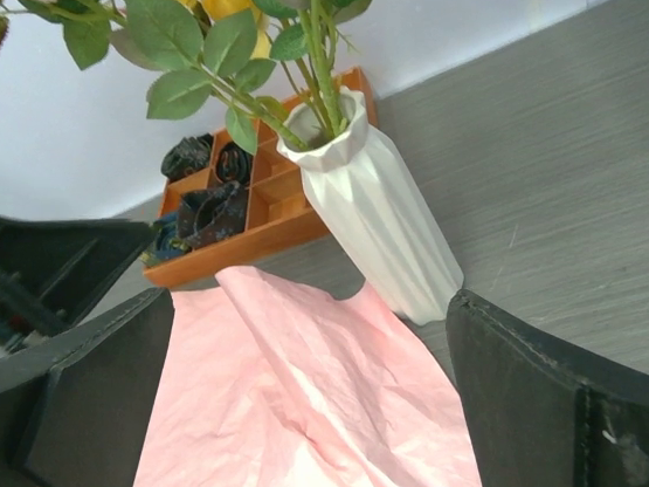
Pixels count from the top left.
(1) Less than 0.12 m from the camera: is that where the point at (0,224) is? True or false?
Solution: false
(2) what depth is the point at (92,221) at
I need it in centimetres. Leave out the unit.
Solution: 27.7
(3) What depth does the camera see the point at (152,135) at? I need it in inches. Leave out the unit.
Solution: 32.4
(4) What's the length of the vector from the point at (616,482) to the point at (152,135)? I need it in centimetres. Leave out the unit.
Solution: 84.7
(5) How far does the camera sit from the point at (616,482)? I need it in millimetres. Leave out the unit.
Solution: 67
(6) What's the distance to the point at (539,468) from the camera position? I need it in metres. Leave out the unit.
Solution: 0.090
